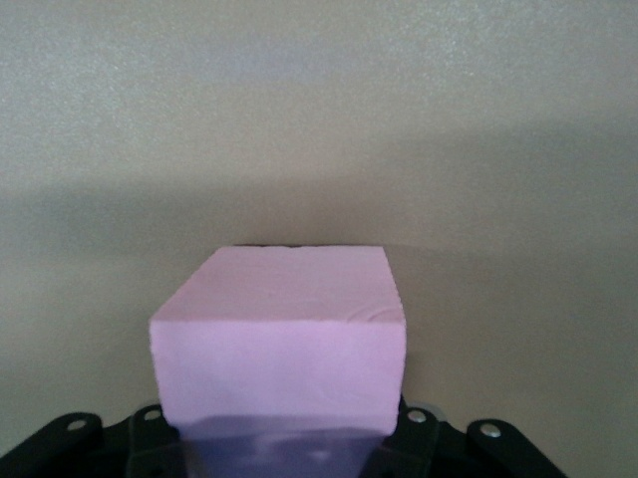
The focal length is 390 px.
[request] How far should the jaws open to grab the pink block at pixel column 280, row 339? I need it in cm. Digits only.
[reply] 6.3
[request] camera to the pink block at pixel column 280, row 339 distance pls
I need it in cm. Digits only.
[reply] 9.5
